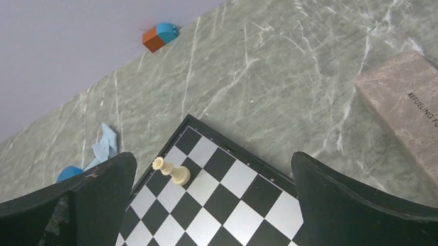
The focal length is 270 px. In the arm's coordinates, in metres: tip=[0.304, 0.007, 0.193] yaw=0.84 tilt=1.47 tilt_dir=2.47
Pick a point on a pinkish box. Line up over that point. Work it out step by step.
Pinkish box: at (428, 129)
Where the gripper would land: (305, 226)
Gap right in the image: about 0.128 m
Gap up in the image: about 0.060 m
Image right, in the arm's axes = (cos(yaw), sin(yaw)) = (cos(0.84), sin(0.84)) = (0.667, 0.745)
Image up, in the arm's axes = (-sin(yaw), cos(yaw)) = (-0.745, 0.667)
Move = gap right * image right + gap up * image up = 0.128 * (0.667, 0.745) + 0.060 * (-0.745, 0.667) = (0.041, 0.135) m
New position = tip + move = (0.304, 0.007) + (0.041, 0.135) = (0.345, 0.142) m
Length of the move = sqrt(0.041^2 + 0.135^2) = 0.141 m
Lined up to begin with (within 0.02 m)? 0.141 >= 0.02, so no
